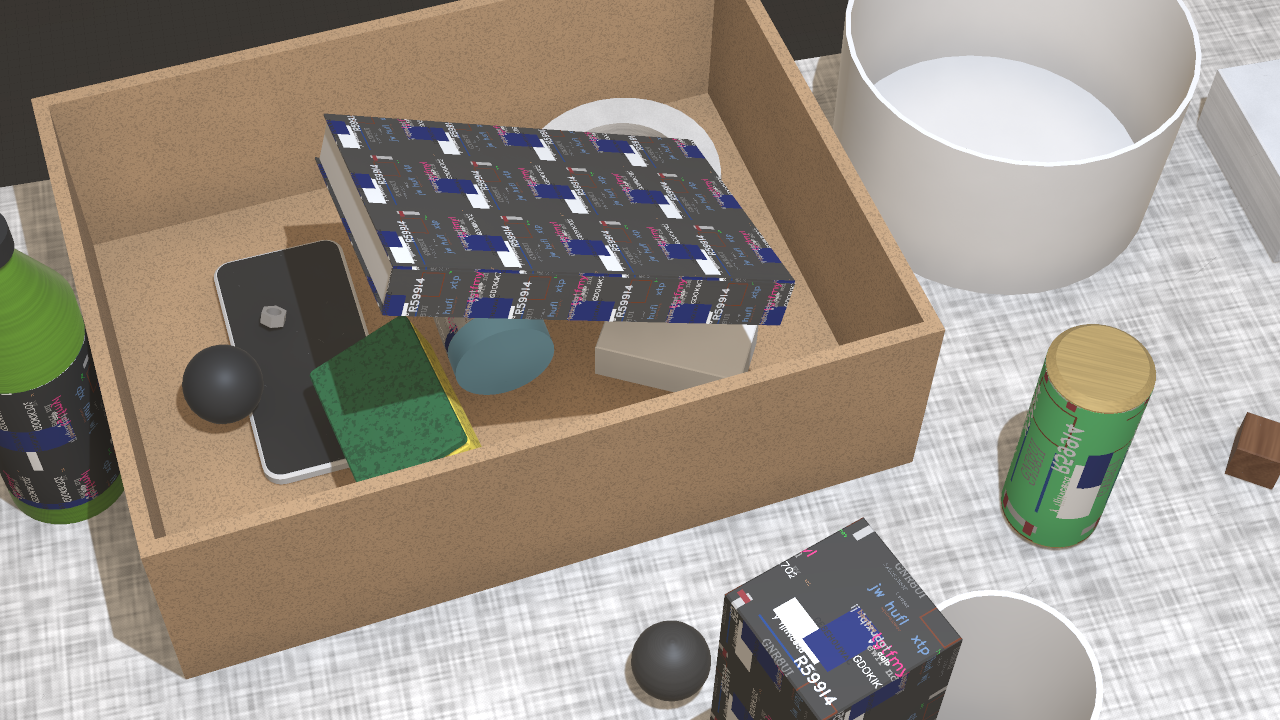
The distance from the camera to the can at (1077, 434) is ninety-three centimetres.
The image puts the ball at (222, 384) at a depth of one hundred two centimetres.
Of point (385, 407) and point (1060, 70), the more remote from the camera is point (1060, 70).
The estimated depth of the phone at (292, 348) from the camera is one hundred seven centimetres.
Of point (1100, 373) and point (75, 155), the one in front from the camera's view is point (1100, 373).
The depth at point (847, 665) is seventy-four centimetres.
Point (629, 563) appears at a camera distance of one hundred one centimetres.
Point (215, 45) appears at a camera distance of two hundred forty-nine centimetres.
